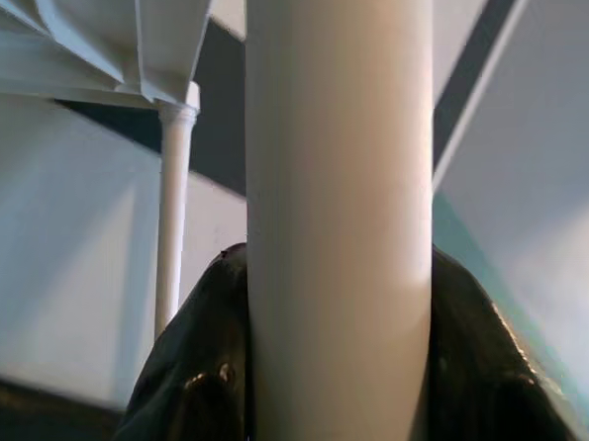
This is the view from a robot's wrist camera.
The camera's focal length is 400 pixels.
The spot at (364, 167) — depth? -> 6.1cm
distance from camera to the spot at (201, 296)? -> 6.6cm
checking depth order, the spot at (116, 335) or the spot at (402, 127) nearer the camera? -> the spot at (402, 127)
